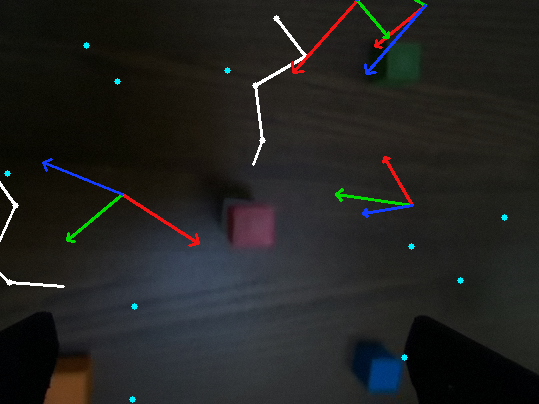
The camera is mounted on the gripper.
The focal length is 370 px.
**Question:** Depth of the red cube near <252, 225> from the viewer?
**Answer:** 24.3 cm

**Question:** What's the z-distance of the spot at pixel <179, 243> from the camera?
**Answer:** 26.6 cm

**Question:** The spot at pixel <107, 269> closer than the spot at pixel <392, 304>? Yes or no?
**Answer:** yes

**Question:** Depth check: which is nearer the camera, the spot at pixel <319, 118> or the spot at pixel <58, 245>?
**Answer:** the spot at pixel <58, 245>

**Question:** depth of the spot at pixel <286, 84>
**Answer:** 28.4 cm

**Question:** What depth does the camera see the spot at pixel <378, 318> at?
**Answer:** 31.9 cm

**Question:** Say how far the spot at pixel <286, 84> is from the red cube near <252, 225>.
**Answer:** 11.6 cm

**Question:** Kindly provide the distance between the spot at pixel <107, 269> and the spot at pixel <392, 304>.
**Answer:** 23.5 cm

